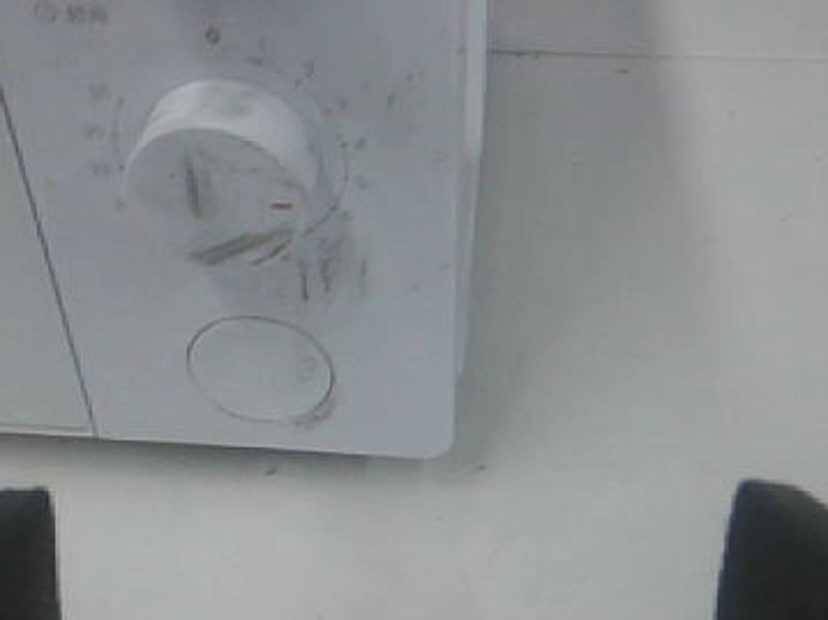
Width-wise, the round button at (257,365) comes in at 3.5 centimetres.
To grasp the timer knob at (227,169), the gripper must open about 3.7 centimetres.
